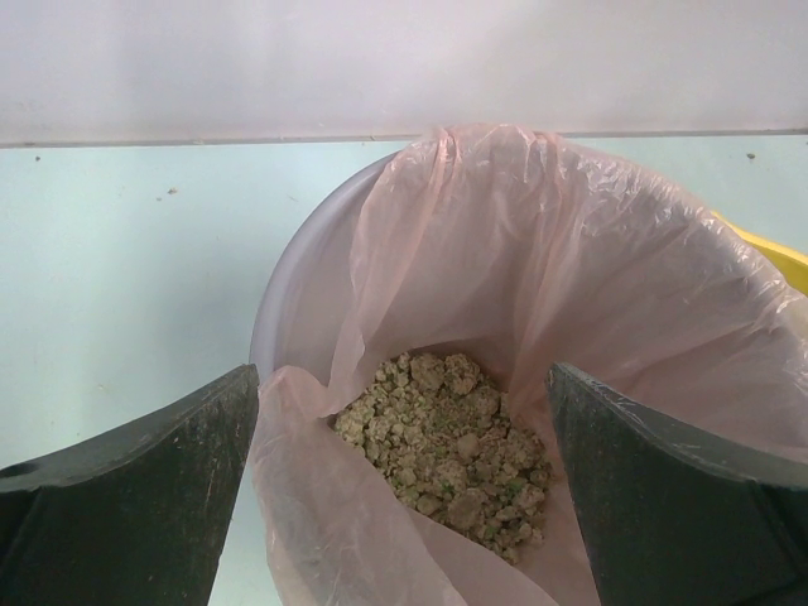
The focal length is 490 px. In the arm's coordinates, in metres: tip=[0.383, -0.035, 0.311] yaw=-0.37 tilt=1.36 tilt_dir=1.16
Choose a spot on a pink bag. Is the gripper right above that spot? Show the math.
Pink bag: pixel (606, 278)
Where the gripper would land: (348, 479)
Error right in the image ≈ 0.115 m
Error up in the image ≈ 0.075 m
Image right, in the arm's axes = (cos(yaw), sin(yaw)) = (cos(-0.37), sin(-0.37)) = (0.932, -0.362)
Image up, in the arm's axes = (-sin(yaw), cos(yaw)) = (0.362, 0.932)
Move = error right × image right + error up × image up = 0.115 × (0.932, -0.362) + 0.075 × (0.362, 0.932) = (0.134, 0.028) m
New position = tip + move = (0.383, -0.035) + (0.134, 0.028) = (0.517, -0.007) m
Distance to move = √(0.134² + 0.028²) = 0.137 m
Lined up (within 0.02 m)? 0.137 ≥ 0.02, so no
